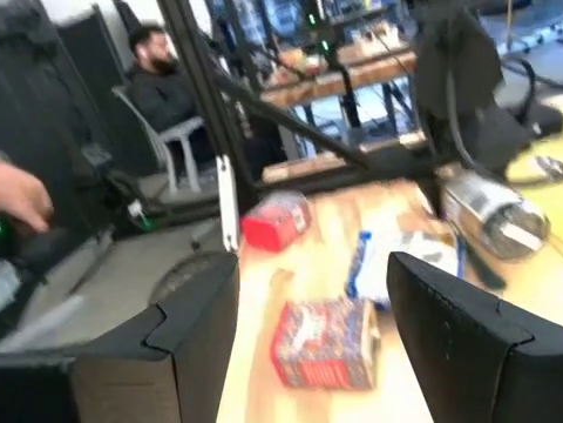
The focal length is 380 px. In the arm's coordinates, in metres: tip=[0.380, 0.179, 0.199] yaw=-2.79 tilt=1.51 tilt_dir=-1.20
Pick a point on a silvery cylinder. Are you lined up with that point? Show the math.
Silvery cylinder: at (495, 216)
Spot straight below the gripper: below the image
Offset right in the image: about 0.139 m
Offset up in the image: about 0.215 m
Image right, in the arm's axes = (cos(yaw), sin(yaw)) = (cos(-2.79), sin(-2.79)) = (-0.939, -0.344)
Image up, in the arm's axes = (-sin(yaw), cos(yaw)) = (0.344, -0.939)
Move = offset right * image right + offset up * image up = 0.139 * (-0.939, -0.344) + 0.215 * (0.344, -0.939) = (-0.057, -0.250) m
Goal = tip + move = (0.380, 0.179) + (-0.057, -0.250) = (0.323, -0.071) m
Length of the move = sqrt((-0.057)^2 + (-0.250)^2) = 0.256 m
Lined up (within 0.02 m)? 0.256 >= 0.02, so no
